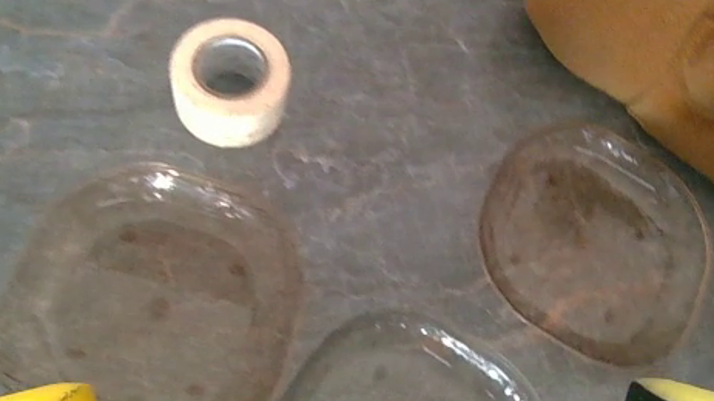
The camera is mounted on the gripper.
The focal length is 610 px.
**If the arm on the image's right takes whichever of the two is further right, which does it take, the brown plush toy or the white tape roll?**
The brown plush toy

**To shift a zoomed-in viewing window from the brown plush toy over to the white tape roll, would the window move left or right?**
Left

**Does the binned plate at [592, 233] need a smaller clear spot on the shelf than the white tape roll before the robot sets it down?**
No

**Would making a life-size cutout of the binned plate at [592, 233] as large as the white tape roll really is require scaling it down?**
Yes

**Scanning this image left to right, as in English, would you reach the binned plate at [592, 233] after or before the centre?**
After

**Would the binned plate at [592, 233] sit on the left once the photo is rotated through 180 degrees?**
Yes

